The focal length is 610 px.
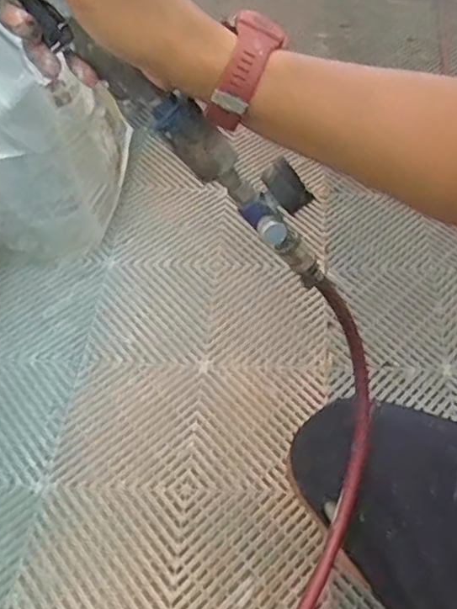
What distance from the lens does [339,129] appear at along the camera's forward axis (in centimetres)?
36.5

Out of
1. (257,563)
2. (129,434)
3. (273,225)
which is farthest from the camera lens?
(129,434)

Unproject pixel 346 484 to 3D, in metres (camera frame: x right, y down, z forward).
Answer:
(0.108, 0.158, 0.558)

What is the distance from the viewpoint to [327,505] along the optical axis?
57.9 cm

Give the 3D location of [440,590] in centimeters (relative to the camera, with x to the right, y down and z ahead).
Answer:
(18.0, 23.6, 52.4)

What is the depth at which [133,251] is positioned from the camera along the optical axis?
117.5 centimetres

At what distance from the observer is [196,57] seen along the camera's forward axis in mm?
348

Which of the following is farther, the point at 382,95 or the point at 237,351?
the point at 237,351

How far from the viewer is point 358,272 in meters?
1.113

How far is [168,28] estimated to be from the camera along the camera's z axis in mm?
336

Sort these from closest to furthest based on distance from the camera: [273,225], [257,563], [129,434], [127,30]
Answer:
1. [127,30]
2. [273,225]
3. [257,563]
4. [129,434]

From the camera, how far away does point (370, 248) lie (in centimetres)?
112.5

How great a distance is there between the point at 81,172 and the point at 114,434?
425 mm

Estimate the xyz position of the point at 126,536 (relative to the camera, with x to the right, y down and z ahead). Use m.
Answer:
(-0.131, 0.306, 0.895)

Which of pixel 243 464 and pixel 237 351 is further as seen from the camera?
pixel 237 351

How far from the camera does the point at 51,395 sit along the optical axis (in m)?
1.021

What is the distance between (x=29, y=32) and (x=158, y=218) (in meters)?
0.840

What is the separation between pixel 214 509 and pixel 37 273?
0.539m

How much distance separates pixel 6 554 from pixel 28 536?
3.1cm

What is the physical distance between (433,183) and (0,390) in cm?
83.7

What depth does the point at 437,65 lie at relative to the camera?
1.550 meters

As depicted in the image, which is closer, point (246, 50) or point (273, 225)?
point (246, 50)

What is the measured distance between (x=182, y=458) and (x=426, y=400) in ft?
1.270
